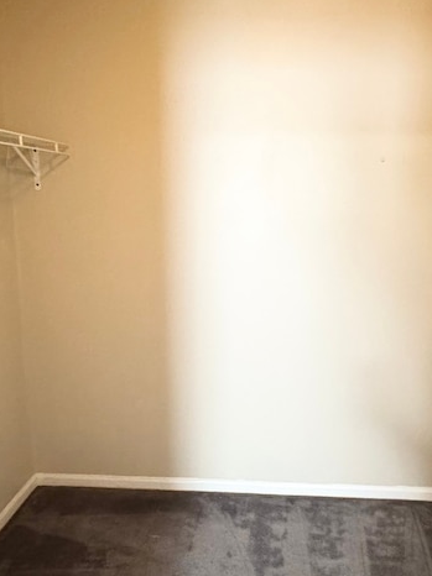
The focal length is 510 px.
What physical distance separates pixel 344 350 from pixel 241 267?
63 centimetres

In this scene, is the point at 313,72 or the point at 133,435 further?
the point at 133,435

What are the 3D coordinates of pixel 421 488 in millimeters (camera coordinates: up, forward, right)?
(-1002, 2485, 1029)

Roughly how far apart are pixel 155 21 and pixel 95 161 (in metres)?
0.66

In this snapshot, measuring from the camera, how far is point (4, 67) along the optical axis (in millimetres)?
2351

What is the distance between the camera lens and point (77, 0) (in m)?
2.26

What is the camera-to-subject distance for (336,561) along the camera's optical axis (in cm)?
212

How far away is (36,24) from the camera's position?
230 cm

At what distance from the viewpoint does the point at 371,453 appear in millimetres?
2492

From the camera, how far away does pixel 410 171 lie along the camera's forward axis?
2210 mm

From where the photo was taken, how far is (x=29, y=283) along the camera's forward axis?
8.30ft

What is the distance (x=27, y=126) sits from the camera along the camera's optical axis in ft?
7.83

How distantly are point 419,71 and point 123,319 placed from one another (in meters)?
1.75

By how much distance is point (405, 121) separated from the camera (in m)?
2.17

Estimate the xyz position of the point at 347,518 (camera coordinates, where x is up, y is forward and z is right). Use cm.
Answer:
(-109, 239, 63)

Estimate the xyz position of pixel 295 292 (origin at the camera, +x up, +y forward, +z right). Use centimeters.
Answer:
(-2, 238, 38)

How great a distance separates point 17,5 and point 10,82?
1.06ft

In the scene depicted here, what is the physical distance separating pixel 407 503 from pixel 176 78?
90.5 inches

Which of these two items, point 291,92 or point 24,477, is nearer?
point 291,92

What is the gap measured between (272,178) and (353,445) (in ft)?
4.47

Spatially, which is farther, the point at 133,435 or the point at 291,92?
the point at 133,435
